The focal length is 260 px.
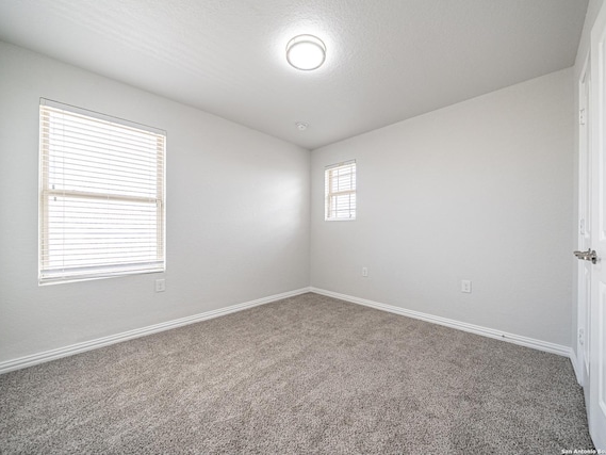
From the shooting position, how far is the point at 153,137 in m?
2.72

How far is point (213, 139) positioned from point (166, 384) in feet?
8.27

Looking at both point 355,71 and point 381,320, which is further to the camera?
point 381,320

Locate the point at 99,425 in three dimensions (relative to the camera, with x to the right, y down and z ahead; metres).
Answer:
(-1.07, 1.05, 1.40)

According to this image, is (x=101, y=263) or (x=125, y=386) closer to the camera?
(x=125, y=386)

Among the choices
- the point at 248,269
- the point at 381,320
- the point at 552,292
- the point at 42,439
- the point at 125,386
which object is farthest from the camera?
the point at 248,269

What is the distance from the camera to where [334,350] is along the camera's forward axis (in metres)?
2.21

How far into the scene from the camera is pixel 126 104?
2.51 meters

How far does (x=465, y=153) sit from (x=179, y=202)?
3.10m

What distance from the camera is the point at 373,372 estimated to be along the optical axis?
6.06ft

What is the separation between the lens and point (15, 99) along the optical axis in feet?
6.58

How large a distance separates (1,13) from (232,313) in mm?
3048

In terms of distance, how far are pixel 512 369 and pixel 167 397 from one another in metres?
2.40

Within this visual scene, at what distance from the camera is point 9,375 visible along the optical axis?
190 cm

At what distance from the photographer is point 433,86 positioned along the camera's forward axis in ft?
7.85

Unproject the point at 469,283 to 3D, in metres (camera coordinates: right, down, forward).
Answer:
(1.73, 0.59, 2.59)

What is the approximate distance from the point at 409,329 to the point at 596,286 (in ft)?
5.50

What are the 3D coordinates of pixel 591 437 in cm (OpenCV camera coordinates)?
(140, 102, 119)

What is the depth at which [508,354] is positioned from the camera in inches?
81.3

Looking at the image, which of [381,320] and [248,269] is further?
[248,269]

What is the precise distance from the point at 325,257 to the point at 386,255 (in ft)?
3.50

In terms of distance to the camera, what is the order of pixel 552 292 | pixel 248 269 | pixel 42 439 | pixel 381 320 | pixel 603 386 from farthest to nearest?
pixel 248 269
pixel 381 320
pixel 552 292
pixel 42 439
pixel 603 386

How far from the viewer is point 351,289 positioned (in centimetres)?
370
